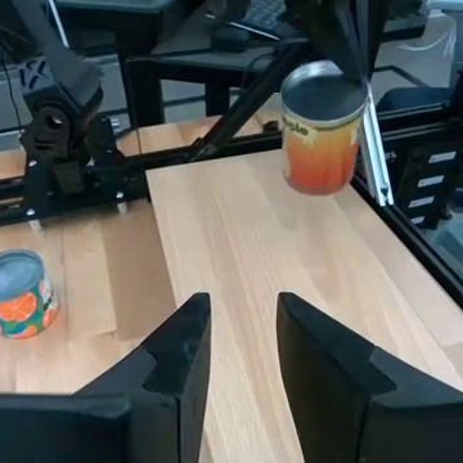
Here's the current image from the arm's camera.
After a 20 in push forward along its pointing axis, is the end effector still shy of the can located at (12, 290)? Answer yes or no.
No.
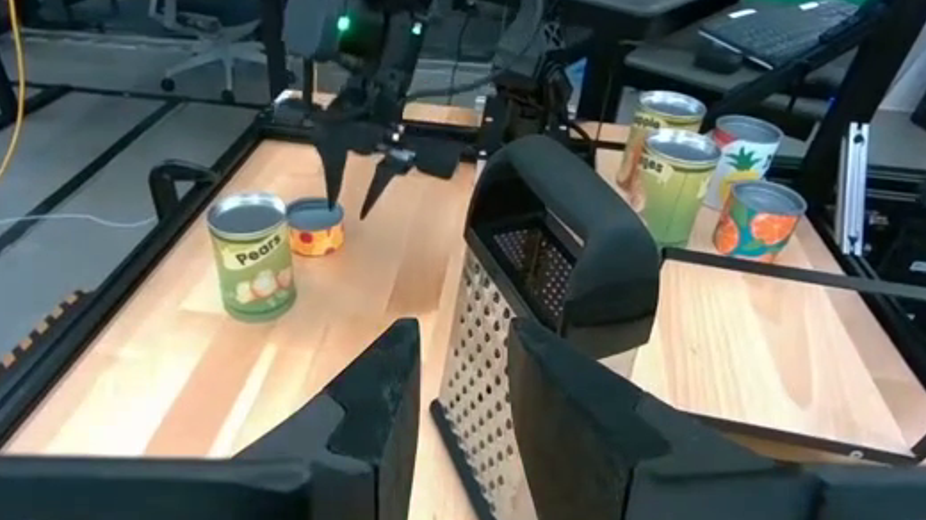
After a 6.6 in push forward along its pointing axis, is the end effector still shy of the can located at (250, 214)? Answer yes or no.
Yes.
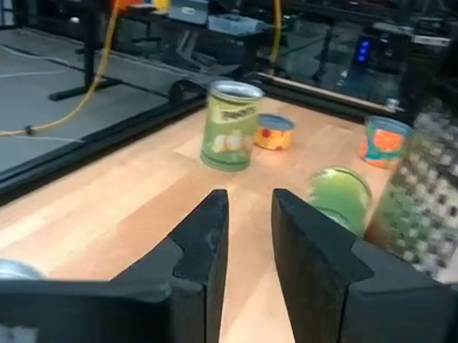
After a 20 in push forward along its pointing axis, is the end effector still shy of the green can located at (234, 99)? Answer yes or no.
No.
